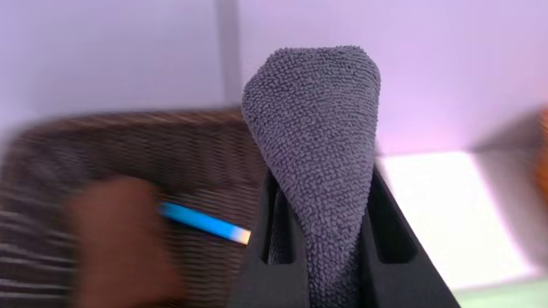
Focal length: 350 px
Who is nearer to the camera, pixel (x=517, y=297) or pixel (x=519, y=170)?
pixel (x=517, y=297)
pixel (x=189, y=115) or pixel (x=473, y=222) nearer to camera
pixel (x=189, y=115)
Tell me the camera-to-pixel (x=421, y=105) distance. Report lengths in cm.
34.8
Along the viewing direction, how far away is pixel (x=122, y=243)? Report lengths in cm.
27.9
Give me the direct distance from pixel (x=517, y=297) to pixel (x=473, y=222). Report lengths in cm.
8.6
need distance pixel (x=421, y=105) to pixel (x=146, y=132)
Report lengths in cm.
26.5
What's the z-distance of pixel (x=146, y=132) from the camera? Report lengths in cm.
30.5
